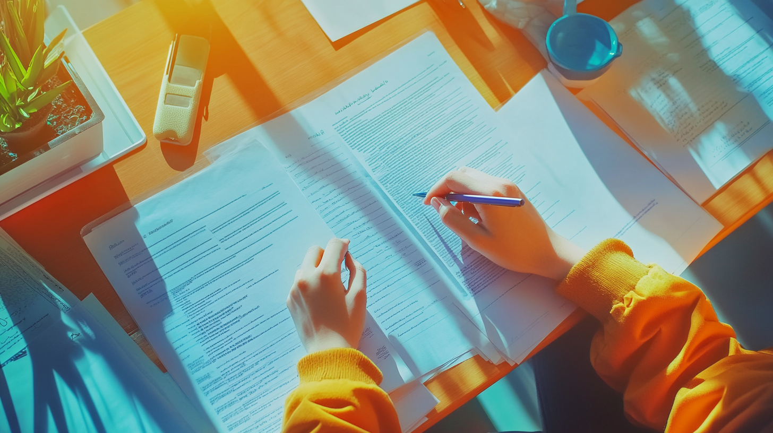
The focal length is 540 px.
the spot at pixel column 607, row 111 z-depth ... 0.716 m.
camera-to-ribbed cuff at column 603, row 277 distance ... 0.611 m.
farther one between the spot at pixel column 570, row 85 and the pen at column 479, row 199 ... The spot at pixel column 570, row 85.
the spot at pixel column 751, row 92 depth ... 0.718 m.
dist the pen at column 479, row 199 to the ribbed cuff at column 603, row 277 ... 0.167 m.
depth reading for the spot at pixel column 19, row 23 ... 0.537 m.
